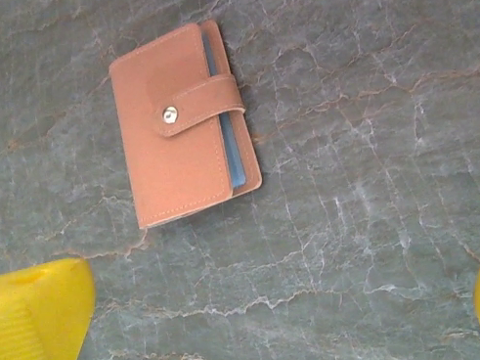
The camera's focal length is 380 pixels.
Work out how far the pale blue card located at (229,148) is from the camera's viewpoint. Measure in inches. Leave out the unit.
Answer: 8
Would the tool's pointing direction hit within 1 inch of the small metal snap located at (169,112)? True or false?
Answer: False
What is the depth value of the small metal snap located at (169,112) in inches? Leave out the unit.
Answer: 8
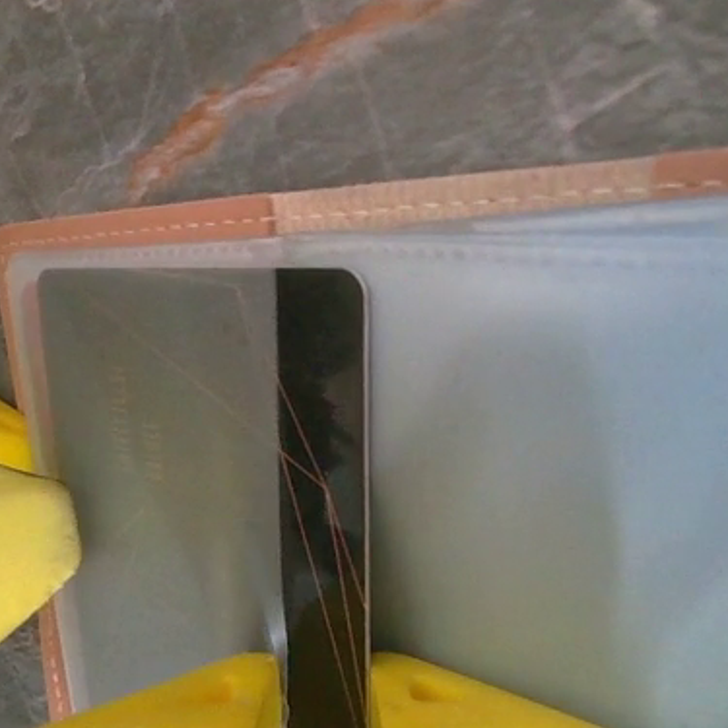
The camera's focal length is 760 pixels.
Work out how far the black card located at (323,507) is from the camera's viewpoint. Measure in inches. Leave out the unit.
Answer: 4
